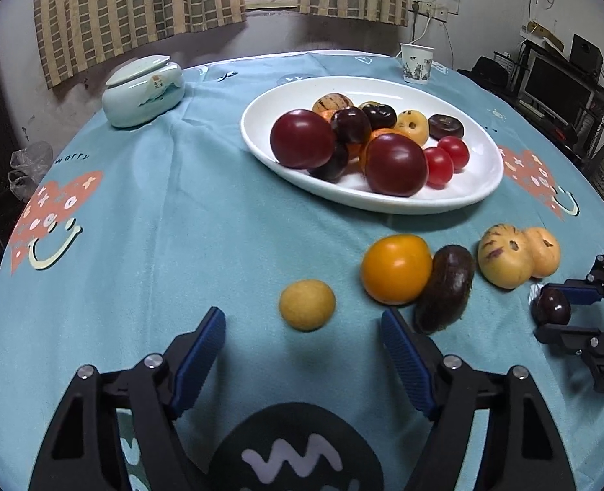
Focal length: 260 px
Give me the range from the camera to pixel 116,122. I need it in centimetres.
about 26.9 centimetres
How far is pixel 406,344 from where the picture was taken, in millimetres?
about 85 millimetres
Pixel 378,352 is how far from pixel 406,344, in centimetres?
about 3.7 centimetres
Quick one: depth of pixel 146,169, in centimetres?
about 20.7 centimetres
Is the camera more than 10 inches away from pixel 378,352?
nope
